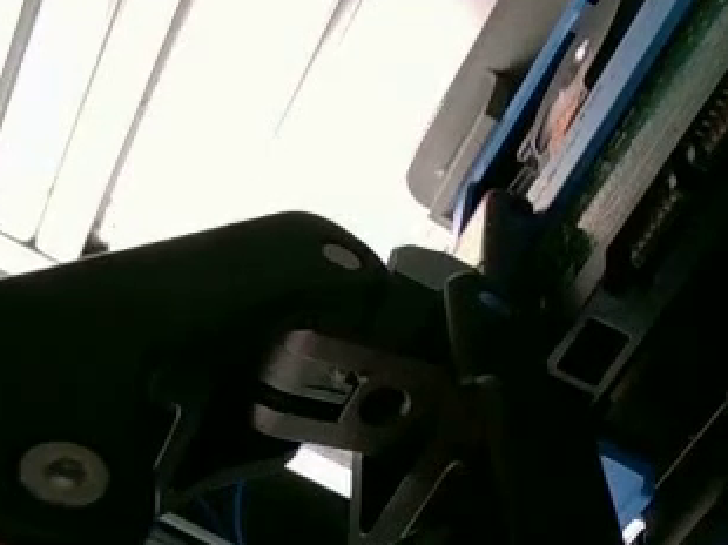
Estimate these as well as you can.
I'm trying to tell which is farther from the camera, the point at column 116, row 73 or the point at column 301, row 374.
point at column 116, row 73
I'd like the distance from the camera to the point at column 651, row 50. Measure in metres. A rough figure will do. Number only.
0.13
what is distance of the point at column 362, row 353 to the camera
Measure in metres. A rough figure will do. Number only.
0.11
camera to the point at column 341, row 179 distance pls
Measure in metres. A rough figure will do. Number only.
0.30
